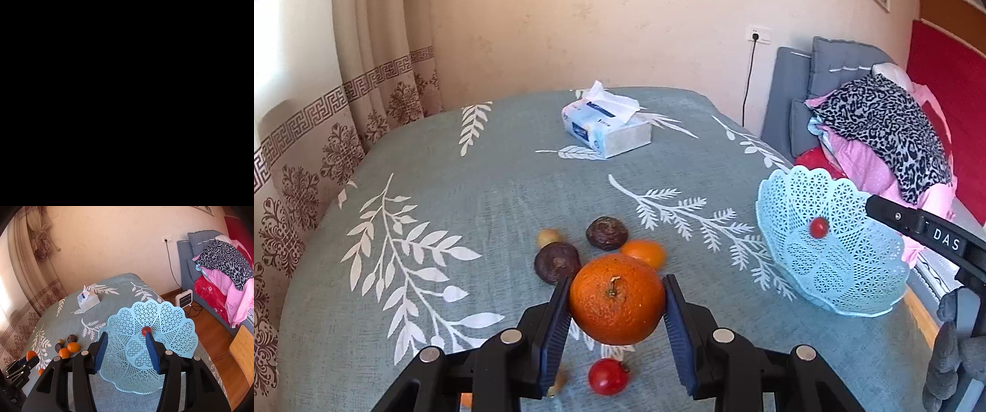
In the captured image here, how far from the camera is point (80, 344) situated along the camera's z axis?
0.932 ft

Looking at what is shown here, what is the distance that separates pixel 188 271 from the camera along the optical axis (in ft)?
3.657

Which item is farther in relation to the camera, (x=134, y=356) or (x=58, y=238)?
(x=58, y=238)

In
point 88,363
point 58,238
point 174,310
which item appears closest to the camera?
point 88,363

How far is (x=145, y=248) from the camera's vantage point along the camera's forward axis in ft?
3.433

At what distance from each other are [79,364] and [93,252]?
119.6 cm

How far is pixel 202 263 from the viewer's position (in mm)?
845

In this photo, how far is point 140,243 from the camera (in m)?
0.991

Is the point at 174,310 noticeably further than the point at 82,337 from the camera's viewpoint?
No

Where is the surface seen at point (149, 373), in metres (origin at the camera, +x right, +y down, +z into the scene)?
(0.047, 0.129, 0.162)

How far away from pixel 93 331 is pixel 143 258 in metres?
1.133

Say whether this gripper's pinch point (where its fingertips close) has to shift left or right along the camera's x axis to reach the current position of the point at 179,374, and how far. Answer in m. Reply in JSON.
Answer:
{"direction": "right", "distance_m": 0.036}

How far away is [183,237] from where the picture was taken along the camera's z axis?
3.217 ft

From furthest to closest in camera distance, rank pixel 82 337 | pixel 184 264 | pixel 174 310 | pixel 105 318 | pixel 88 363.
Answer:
pixel 184 264 → pixel 105 318 → pixel 82 337 → pixel 174 310 → pixel 88 363

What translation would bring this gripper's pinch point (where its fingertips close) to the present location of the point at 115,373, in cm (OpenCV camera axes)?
(-2.2, 9.1, 3.6)

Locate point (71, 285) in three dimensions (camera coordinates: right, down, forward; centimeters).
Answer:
(-71.3, -31.6, 110.1)

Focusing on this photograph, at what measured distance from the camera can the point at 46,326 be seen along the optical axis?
433 millimetres

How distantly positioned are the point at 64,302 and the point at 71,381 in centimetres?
52.2

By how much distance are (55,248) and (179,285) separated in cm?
191.6

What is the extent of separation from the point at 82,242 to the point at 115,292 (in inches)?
36.14

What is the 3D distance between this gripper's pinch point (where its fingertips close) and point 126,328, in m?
0.133

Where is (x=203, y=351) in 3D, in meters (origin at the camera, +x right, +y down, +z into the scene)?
(0.178, 0.095, 0.156)

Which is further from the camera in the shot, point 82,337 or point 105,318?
point 105,318

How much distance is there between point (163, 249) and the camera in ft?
3.529

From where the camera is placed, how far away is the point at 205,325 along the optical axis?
2.895 ft

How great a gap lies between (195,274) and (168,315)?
4.205 feet

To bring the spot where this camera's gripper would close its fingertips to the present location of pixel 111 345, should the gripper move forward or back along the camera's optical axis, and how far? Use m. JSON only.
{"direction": "forward", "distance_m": 0.099}
